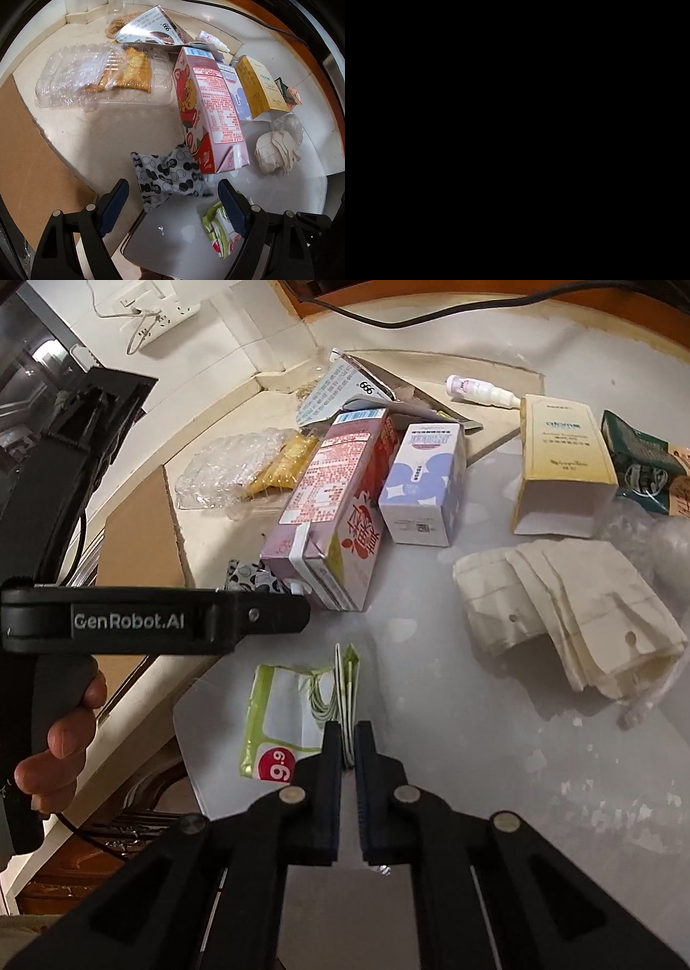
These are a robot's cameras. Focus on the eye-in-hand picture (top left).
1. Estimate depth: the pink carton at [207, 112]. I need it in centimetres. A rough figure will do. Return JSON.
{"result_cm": 10}
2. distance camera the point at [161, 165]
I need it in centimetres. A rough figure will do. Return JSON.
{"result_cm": 13}
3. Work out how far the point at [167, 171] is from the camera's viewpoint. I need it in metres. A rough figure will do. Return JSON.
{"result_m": 0.13}
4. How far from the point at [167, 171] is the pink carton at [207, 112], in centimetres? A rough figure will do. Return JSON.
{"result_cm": 7}
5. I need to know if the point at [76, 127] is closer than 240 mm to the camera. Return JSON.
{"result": true}
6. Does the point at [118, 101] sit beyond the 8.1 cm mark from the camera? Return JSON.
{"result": true}
